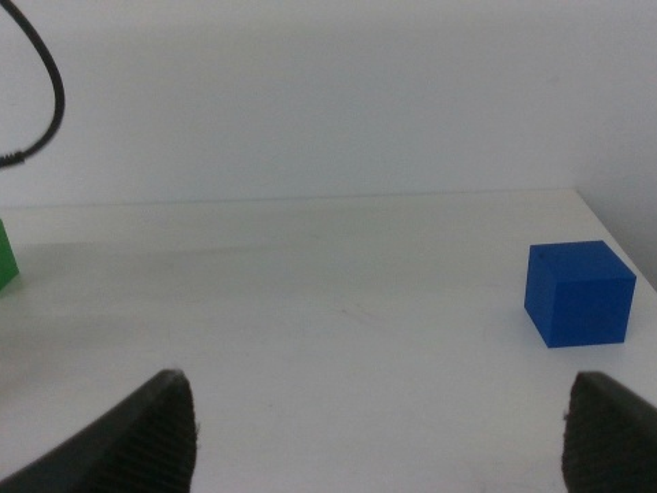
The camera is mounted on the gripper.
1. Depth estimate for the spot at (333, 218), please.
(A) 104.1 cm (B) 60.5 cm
B
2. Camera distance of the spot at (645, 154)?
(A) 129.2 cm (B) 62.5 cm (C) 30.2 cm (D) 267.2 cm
B
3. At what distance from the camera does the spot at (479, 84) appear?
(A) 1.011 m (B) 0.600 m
B
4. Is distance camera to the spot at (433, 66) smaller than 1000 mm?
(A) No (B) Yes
B
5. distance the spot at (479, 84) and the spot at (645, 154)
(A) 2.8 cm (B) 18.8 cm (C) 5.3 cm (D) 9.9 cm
B
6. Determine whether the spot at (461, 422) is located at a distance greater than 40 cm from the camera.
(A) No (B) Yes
A
